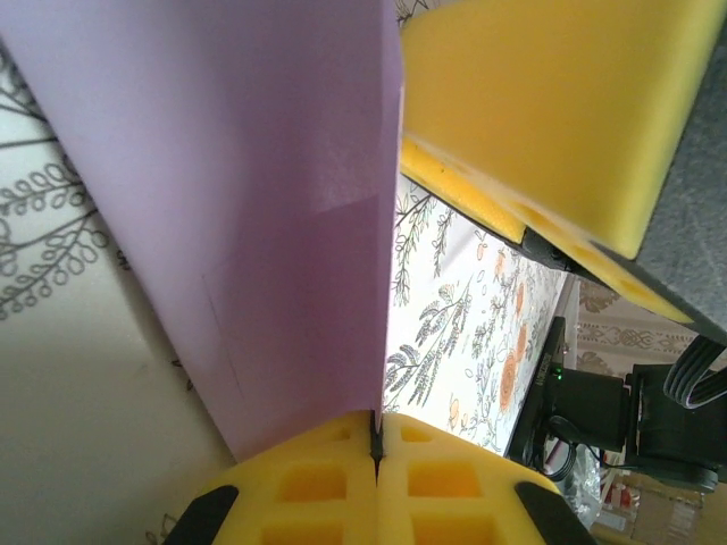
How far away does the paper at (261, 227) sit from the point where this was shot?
Roughly 7.2 cm.
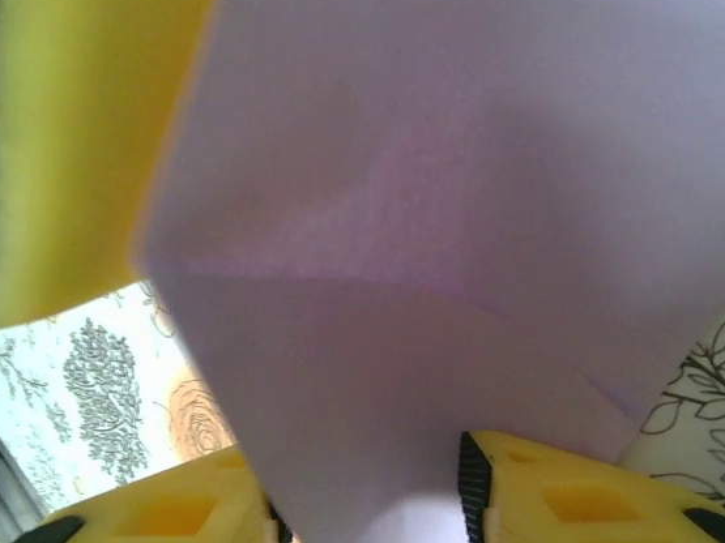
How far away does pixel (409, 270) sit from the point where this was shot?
Roughly 8.5 cm.
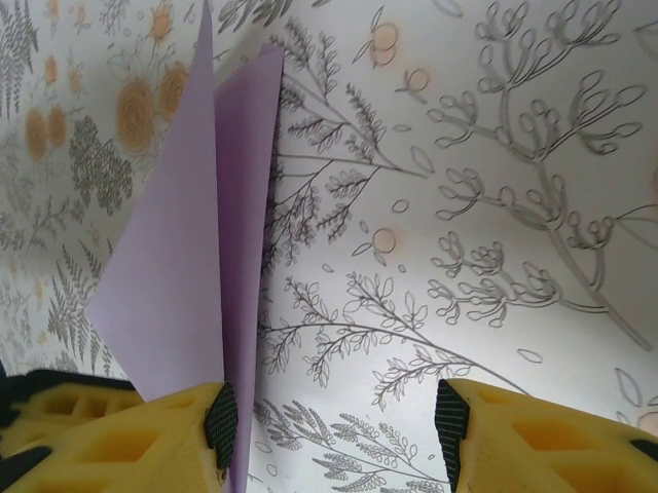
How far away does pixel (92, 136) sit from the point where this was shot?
Roughly 26.1 cm.
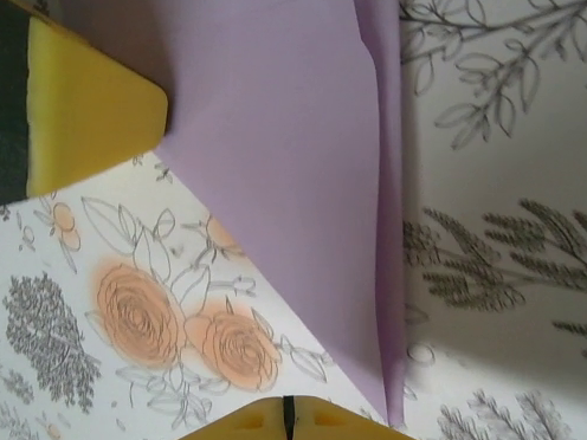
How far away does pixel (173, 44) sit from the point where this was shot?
Roughly 11.9 cm.
